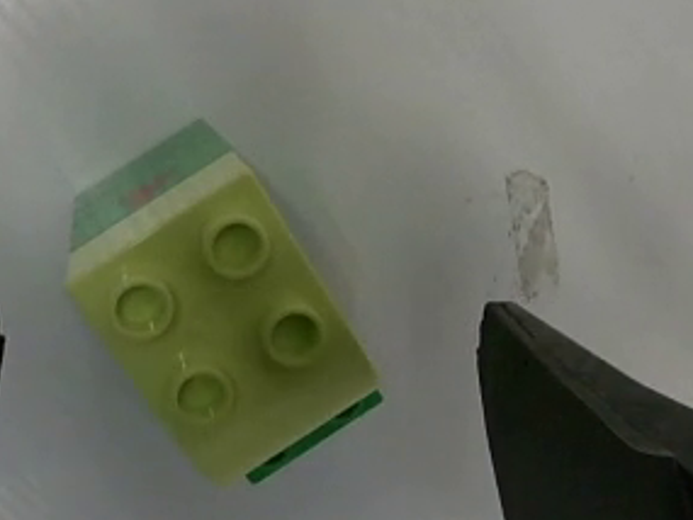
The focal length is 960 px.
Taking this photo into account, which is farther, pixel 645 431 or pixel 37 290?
pixel 37 290

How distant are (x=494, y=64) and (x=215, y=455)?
0.111 meters

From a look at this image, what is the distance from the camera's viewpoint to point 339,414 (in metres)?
0.157

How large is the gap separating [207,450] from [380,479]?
93 millimetres

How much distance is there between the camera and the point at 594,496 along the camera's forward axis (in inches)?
3.85

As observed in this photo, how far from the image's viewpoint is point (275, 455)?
0.520 feet

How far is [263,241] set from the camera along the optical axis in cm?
13.5

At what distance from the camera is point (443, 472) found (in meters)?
0.233

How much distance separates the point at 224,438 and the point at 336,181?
7.9cm

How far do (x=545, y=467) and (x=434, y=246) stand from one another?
4.23 inches

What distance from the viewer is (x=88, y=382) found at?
20.5 centimetres

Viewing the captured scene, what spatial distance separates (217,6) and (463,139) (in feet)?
0.202

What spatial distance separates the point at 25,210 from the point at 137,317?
0.226 feet

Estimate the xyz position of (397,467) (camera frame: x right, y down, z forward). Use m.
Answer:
(0.012, 0.049, 0.230)

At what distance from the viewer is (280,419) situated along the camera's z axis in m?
0.146

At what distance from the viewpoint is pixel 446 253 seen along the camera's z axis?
219mm

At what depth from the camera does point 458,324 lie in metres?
0.224

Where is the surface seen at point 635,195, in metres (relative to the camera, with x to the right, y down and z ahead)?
(0.067, -0.015, 0.227)

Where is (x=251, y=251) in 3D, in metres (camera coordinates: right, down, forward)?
(-0.014, -0.001, 0.137)
